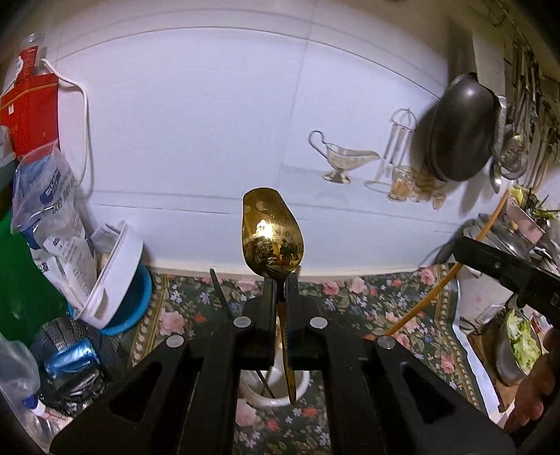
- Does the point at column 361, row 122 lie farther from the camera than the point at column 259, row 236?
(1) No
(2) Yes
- 2
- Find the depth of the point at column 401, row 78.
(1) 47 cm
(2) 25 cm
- 2
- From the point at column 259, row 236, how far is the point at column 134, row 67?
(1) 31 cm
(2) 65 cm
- 1
